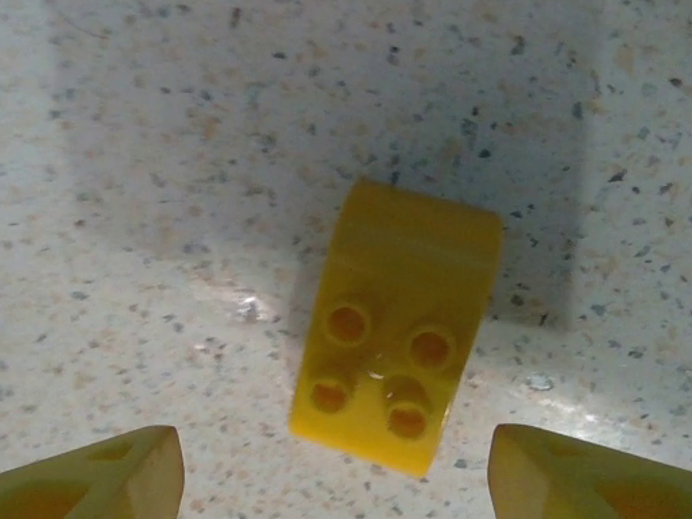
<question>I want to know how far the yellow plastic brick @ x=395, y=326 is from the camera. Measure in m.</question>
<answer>0.102</answer>
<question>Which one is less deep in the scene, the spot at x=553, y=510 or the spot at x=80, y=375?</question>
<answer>spot at x=553, y=510</answer>
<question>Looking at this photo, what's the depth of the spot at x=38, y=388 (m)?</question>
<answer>0.149</answer>
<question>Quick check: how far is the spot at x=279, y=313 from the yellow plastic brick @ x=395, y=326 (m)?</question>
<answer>0.037</answer>
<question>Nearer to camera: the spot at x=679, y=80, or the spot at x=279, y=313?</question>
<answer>spot at x=679, y=80</answer>
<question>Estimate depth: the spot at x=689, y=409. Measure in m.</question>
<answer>0.115</answer>
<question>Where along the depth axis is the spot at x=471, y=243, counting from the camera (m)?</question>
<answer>0.100</answer>
